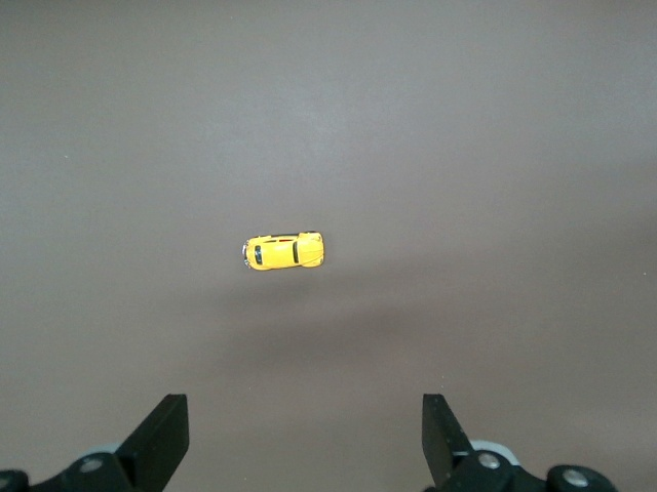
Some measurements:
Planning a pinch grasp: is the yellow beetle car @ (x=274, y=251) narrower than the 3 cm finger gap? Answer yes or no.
no
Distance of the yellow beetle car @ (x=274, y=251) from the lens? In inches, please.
approx. 20.9 in
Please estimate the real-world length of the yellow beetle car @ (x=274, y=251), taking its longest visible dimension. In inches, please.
approx. 4.4 in
